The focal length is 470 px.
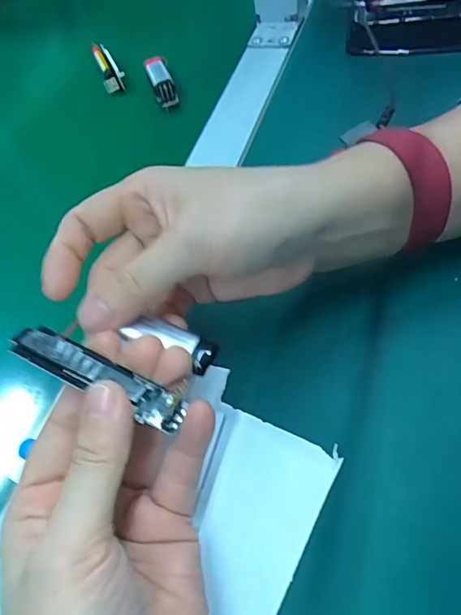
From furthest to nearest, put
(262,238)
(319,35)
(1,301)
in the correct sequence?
(1,301) → (319,35) → (262,238)

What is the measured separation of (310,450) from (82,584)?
11.5 centimetres

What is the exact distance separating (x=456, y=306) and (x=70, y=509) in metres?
0.212

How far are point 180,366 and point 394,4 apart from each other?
1.235 ft

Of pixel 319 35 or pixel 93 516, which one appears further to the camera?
pixel 319 35

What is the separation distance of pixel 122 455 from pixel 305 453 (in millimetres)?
94

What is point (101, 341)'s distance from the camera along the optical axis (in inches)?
7.12

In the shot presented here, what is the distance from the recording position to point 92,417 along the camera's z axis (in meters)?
0.155

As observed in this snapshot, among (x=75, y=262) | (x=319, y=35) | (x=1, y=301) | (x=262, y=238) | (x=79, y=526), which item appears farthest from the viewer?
(x=1, y=301)

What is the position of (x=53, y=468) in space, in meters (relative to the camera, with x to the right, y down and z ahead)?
(-0.064, 0.058, 0.171)

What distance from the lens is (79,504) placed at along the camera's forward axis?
141 millimetres

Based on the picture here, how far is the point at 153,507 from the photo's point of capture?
17.8 cm

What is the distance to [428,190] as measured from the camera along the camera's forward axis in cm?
21.6

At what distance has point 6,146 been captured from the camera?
68.2cm

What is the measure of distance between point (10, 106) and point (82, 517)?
69.6cm

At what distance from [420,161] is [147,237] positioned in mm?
126

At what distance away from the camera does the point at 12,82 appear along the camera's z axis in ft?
2.203

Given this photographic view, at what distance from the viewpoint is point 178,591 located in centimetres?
16.3

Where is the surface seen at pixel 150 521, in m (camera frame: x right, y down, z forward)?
(-0.030, 0.080, 0.176)

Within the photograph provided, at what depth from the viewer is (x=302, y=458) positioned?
215 millimetres

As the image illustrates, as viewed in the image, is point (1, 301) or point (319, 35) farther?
point (1, 301)

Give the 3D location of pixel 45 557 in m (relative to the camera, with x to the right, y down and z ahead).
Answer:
(-0.052, 0.070, 0.133)
